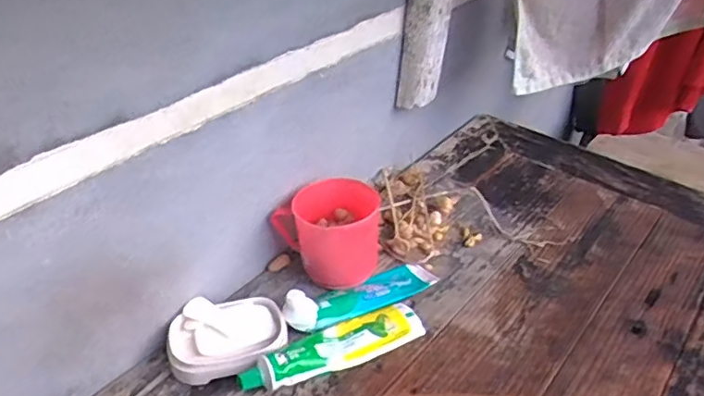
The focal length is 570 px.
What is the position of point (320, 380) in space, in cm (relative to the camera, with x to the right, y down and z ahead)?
(-3.1, 18.0, 55.8)

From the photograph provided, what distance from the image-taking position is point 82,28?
400 mm

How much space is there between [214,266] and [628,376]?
45.1 centimetres

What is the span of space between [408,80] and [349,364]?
0.38 m

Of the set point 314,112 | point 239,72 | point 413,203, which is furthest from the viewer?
point 413,203

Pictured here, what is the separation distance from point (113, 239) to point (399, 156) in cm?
44.9

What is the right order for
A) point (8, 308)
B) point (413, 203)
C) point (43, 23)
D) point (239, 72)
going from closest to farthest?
point (43, 23) → point (8, 308) → point (239, 72) → point (413, 203)

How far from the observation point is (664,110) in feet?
3.69

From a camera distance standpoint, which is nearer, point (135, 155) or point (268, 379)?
point (135, 155)

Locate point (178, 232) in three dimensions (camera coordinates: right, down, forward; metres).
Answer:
(-0.169, 0.034, 0.549)

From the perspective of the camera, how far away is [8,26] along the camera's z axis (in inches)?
14.21

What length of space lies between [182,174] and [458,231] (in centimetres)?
38.4

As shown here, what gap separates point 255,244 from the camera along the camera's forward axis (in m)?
0.66

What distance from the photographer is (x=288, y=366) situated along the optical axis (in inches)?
21.33

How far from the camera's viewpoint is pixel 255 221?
64.5 centimetres

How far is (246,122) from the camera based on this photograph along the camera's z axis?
0.57m

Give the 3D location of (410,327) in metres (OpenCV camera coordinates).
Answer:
(0.062, 0.139, 0.607)

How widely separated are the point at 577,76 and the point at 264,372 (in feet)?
2.07

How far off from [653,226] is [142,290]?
682mm

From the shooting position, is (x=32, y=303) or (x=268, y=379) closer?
(x=32, y=303)

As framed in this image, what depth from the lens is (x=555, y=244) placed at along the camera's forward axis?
2.435ft

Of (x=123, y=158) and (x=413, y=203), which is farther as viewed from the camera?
(x=413, y=203)

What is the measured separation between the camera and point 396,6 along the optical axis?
2.223 ft
